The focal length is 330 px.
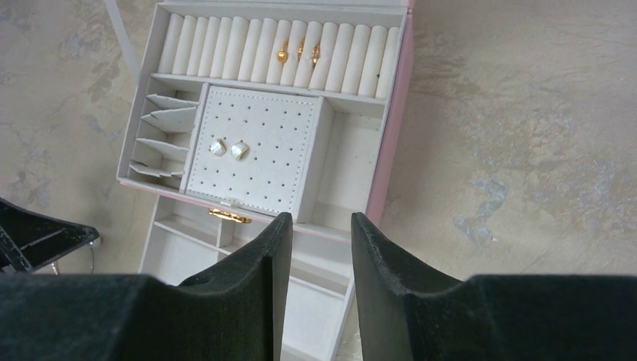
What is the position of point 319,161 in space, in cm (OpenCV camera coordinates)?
(-0.4, -2.0, 26.2)

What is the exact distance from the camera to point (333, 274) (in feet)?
0.992

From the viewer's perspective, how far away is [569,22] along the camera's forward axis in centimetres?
27.1

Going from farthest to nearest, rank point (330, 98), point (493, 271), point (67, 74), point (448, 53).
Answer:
point (67, 74)
point (448, 53)
point (493, 271)
point (330, 98)

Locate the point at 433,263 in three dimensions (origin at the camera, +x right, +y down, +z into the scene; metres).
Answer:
(0.096, 0.068, 0.286)

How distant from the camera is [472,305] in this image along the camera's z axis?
35mm

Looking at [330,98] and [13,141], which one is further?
[13,141]

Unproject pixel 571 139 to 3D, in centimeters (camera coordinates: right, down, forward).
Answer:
(20.2, -3.8, 26.4)

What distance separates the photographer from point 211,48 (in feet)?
0.946

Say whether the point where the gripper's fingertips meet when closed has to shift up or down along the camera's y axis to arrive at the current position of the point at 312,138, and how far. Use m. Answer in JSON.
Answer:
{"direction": "up", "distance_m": 0.050}

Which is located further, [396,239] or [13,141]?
[13,141]

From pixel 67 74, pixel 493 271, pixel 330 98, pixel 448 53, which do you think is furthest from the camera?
pixel 67 74

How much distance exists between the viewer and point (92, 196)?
0.405 metres

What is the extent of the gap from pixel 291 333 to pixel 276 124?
197mm

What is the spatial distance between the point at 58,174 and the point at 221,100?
30.8cm

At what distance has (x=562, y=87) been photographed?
0.881 feet

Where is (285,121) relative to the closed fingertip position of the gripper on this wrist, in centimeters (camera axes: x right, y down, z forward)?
(-2.9, -6.5, 10.6)

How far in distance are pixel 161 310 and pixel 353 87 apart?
0.234 metres

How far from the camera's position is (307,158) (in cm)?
24.4

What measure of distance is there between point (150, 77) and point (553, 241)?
0.373 m

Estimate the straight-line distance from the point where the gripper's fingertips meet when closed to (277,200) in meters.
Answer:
0.107

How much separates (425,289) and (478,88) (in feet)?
0.881

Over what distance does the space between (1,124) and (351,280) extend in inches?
21.64

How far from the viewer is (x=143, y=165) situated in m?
0.305

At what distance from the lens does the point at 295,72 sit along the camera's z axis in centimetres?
26.4

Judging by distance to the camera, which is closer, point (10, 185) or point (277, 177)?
point (277, 177)

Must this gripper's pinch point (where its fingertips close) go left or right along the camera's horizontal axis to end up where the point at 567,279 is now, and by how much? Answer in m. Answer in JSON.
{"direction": "right", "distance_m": 0.027}
